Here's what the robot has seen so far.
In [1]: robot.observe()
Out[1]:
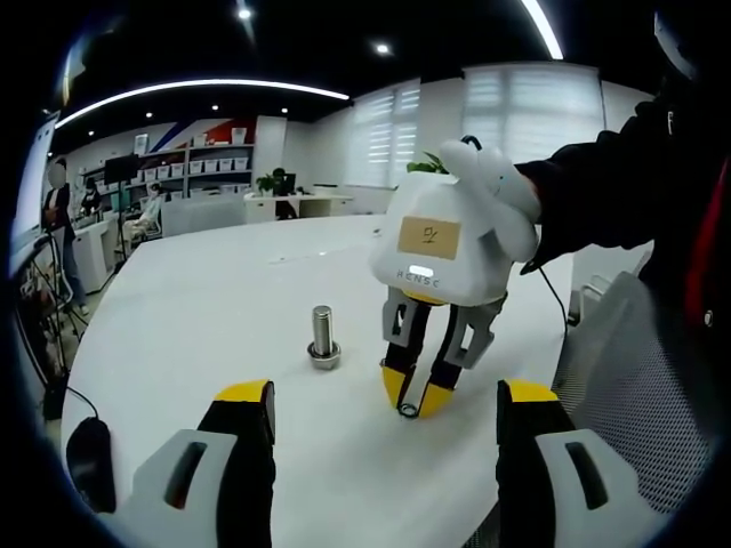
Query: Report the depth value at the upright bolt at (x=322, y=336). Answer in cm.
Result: 23.0 cm
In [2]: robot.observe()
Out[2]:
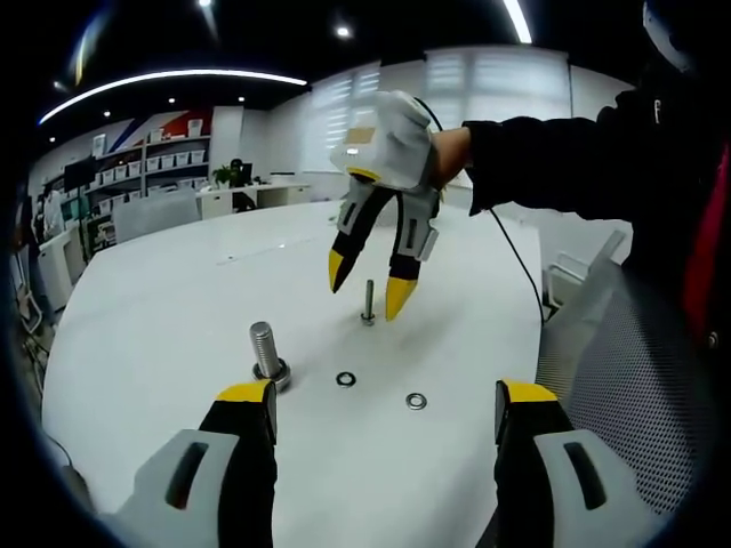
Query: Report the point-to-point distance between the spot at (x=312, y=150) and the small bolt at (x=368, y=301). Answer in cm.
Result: 410.7 cm
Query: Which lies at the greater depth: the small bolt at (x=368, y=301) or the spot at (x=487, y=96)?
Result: The spot at (x=487, y=96)
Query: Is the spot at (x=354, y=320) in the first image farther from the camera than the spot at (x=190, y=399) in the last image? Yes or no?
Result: Yes
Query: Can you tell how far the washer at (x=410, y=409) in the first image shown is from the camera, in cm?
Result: 20.0 cm
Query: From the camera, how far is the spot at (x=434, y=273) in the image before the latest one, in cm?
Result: 9.3 cm
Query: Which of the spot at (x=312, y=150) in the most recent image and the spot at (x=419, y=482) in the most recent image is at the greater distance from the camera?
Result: The spot at (x=312, y=150) in the most recent image
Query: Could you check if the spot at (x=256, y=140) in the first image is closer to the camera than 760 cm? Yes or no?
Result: Yes
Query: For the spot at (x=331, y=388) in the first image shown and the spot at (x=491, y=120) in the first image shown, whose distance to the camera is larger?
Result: The spot at (x=491, y=120) in the first image shown
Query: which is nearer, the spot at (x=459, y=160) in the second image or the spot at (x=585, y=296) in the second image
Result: The spot at (x=459, y=160) in the second image
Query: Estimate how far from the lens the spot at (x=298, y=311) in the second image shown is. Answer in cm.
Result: 31.9 cm
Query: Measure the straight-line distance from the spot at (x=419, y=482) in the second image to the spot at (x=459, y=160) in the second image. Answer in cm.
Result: 28.4 cm
